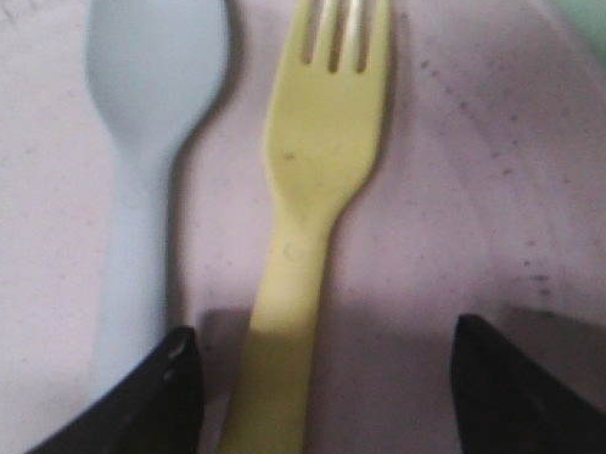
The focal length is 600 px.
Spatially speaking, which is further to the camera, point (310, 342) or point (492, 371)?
point (310, 342)

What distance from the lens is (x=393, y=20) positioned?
5.14 inches

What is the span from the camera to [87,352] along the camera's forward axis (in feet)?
0.44

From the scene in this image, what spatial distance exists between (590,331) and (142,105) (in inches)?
4.08

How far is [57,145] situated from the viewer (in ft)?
0.45

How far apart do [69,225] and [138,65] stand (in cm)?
3.9

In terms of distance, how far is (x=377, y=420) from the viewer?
130mm

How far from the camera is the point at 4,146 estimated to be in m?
0.14

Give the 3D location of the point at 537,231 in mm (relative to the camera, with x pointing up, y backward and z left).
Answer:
(-1, -125, -49)

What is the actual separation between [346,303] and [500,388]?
1.93 inches

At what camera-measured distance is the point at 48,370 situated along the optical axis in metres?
0.14

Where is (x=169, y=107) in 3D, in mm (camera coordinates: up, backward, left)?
(26, -132, 29)

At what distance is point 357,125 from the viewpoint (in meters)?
0.13

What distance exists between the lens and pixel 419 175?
5.31 inches

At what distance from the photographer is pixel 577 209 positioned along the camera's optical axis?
11.9cm

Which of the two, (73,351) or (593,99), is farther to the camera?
(73,351)

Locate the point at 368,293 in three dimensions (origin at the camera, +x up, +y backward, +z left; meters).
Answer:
(-0.015, -0.133, -0.014)

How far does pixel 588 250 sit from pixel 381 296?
0.04 meters

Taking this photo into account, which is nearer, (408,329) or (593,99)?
(593,99)

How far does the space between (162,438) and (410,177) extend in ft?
0.25
